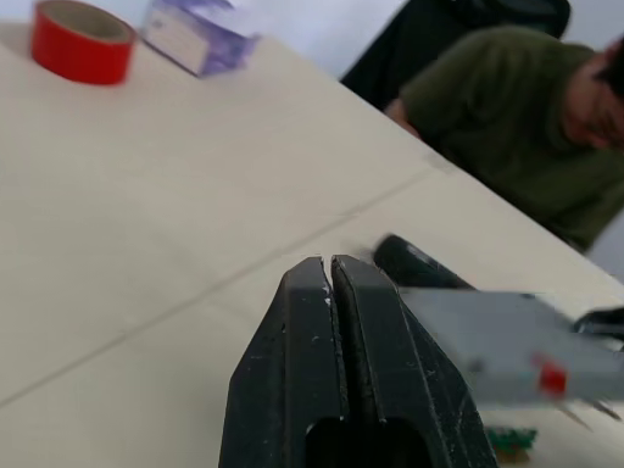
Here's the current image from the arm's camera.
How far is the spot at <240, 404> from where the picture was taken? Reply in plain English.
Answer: Judging by eye, the spot at <240, 404> is 6.0 cm from the camera.
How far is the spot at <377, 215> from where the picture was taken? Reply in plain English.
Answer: Judging by eye, the spot at <377, 215> is 51.1 cm from the camera.
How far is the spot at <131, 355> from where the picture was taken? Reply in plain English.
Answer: Judging by eye, the spot at <131, 355> is 25.5 cm from the camera.
